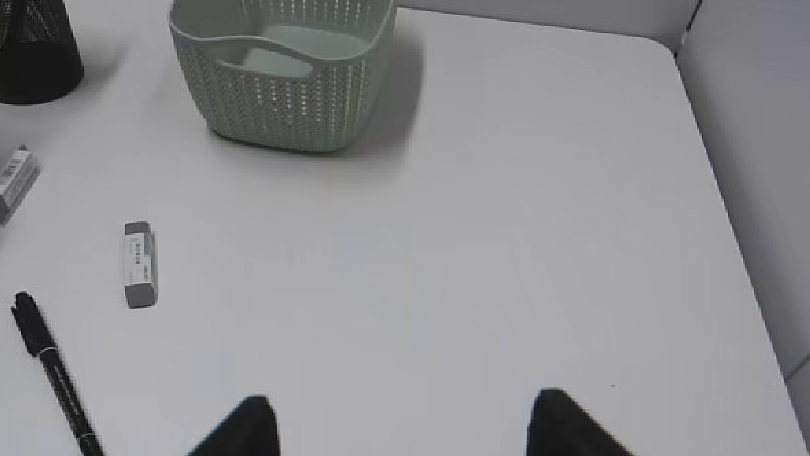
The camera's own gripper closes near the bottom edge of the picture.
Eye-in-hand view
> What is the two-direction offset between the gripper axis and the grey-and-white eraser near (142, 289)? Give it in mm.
154 millimeters to the left, 86 millimeters down
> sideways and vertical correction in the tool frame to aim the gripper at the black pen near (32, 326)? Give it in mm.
207 millimeters to the left, 96 millimeters down
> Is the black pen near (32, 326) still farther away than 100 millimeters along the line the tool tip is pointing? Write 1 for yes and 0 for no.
1
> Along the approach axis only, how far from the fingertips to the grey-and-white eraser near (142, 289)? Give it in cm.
about 27.7 centimeters
